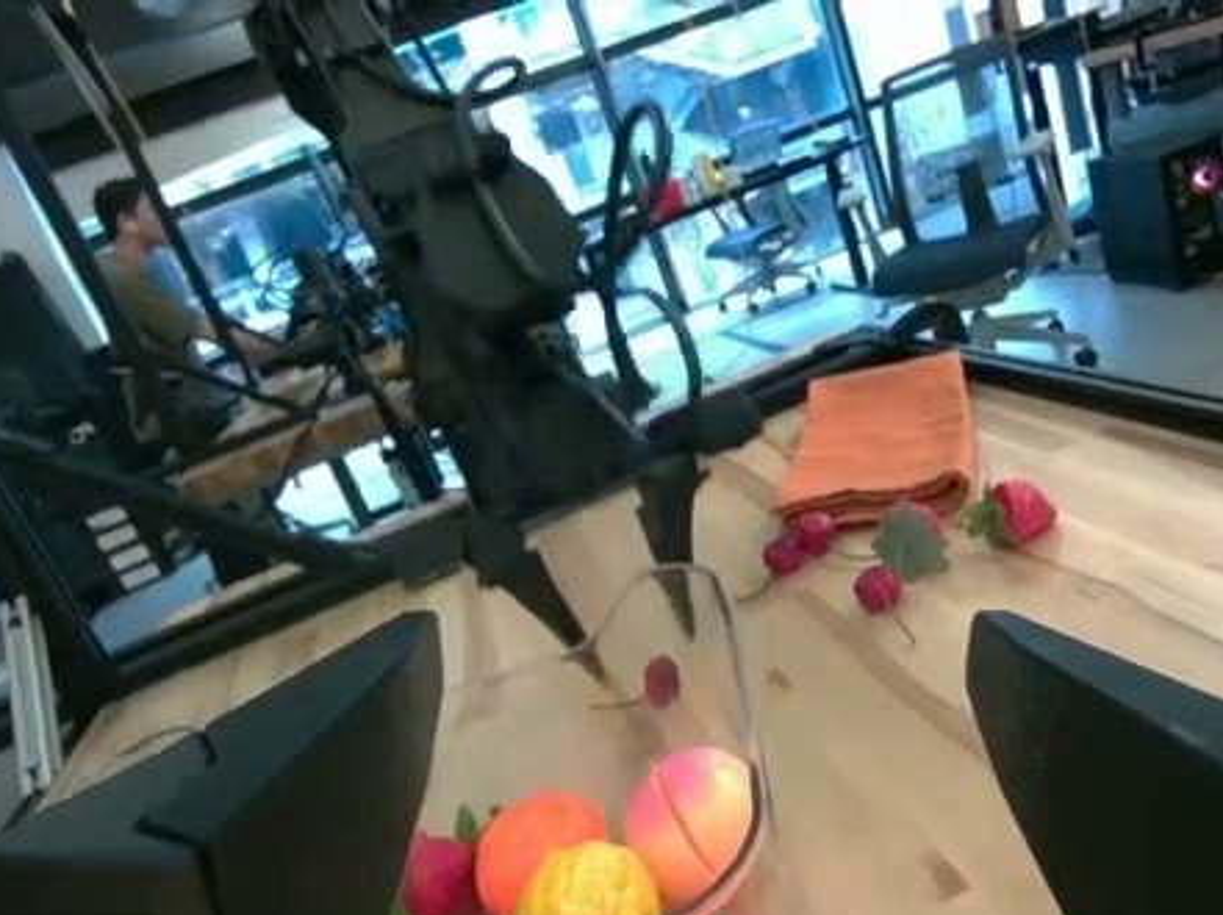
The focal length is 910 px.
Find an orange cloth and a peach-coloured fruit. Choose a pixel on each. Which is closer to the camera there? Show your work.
Orange cloth: pixel (886, 447), depth ≈ 61.0 cm
Peach-coloured fruit: pixel (689, 813), depth ≈ 29.8 cm
Depths: 29.8 < 61.0
Closer: peach-coloured fruit
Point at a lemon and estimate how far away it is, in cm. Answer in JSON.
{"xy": [589, 902], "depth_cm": 27.1}
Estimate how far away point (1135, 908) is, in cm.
7.9
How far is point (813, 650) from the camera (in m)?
0.443
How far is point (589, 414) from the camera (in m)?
0.364
